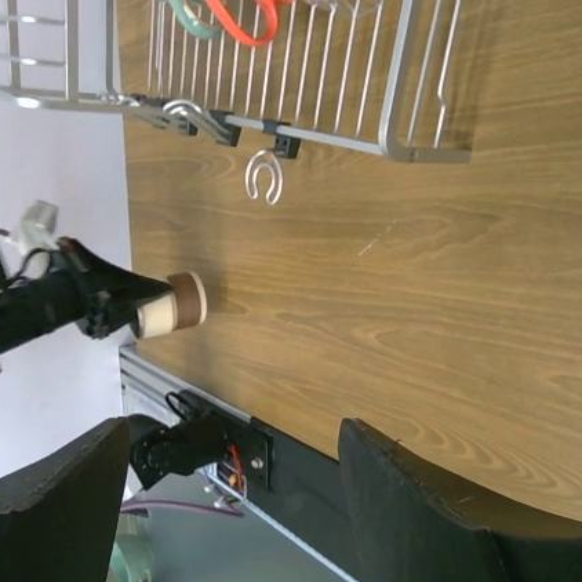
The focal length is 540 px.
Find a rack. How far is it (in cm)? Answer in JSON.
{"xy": [346, 76], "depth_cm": 45.9}
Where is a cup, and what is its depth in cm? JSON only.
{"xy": [133, 550], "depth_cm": 100.5}
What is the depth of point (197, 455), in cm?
66.4
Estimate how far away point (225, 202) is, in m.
0.632
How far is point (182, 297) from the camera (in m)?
0.651
